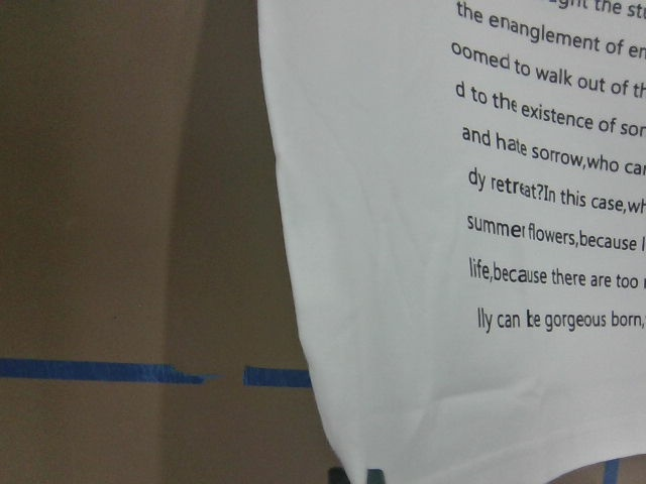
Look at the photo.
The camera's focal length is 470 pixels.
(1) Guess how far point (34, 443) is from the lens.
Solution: 236 mm
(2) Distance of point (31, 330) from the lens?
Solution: 234 mm
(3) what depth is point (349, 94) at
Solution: 233 mm
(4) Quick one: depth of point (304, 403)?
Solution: 256 mm
